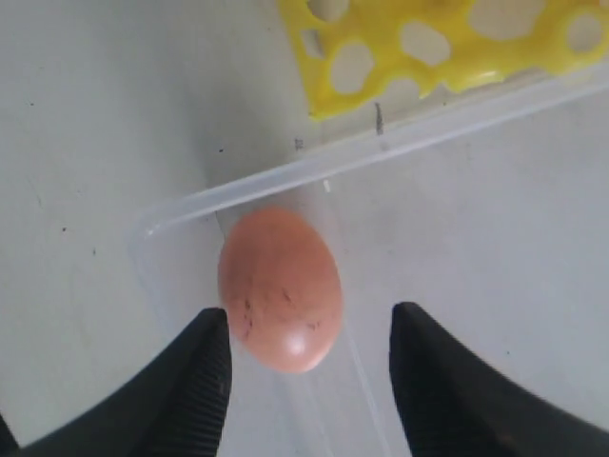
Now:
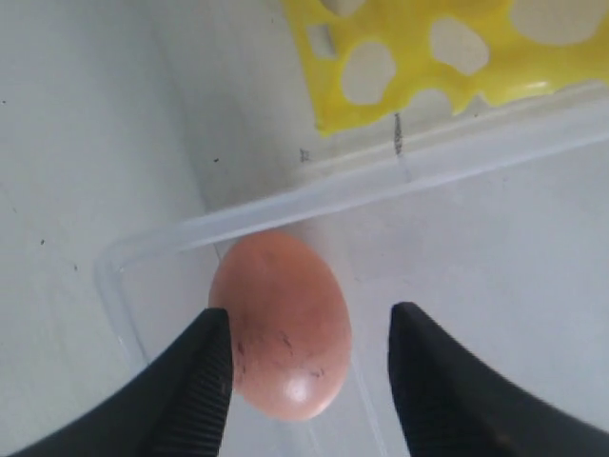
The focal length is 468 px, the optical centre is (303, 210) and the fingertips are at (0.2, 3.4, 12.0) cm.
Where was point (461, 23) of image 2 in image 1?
[427, 24]
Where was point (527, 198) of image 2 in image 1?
[487, 170]
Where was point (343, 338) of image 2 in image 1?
[334, 294]
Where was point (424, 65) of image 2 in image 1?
[397, 58]
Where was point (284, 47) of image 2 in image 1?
[279, 49]
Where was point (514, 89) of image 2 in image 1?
[471, 78]
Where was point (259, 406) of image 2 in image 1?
[263, 359]
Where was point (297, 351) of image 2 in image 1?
[296, 305]
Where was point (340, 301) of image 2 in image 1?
[331, 262]
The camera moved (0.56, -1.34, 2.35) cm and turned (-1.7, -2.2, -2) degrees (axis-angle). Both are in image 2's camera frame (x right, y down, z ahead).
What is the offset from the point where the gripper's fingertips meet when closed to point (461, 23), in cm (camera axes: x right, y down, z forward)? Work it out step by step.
Match in image 1: (427, 24)
Lens distortion: small, but the parallax is too slight for a reliable depth
Depth by eye ≈ 13.5 cm
Right of the camera = (x - centre x) * depth / focal length = (461 - 303) * 13.5 / 468 = 4.6 cm
Down from the camera = (y - centre y) * depth / focal length = (23 - 210) * 13.5 / 468 = -5.4 cm
From the fingertips = (right, down, depth) - fingertips = (4.6, -5.4, 13.5) - (0.2, 3.4, 12.0) = (4.4, -8.8, 1.5) cm
Would closing now pinch that exact spot? no
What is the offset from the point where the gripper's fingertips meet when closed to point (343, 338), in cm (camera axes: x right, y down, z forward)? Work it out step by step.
Match in image 1: (334, 294)
Lens distortion: small
With the camera's turn undone = (334, 294) rotated by (1.7, 2.2, 2) degrees = (349, 281)
Disparity in y = 281 - 338 = -57 px
Pixels from centre = 281 - 210 = 71 px
Depth = (focal length * move down - pixels from centre * move ahead) / disparity = (468 * (-1.34) - 71 * 2.35) / (-57) = (-627.12 - 166.85) / (-57) = -793.97 / (-57) = 13.9 cm
Right of the camera = (x - centre x) * depth / focal length = (343 - 303) * 13.9 / 468 = 1.2 cm
Down from the camera = (y - centre y) * depth / focal length = (338 - 210) * 13.9 / 468 = 3.8 cm
From the fingertips = (right, down, depth) - fingertips = (1.2, 3.8, 13.9) - (0.2, 3.4, 12.0) = (1.0, 0.4, 1.9) cm
Would closing now pinch that exact spot? no
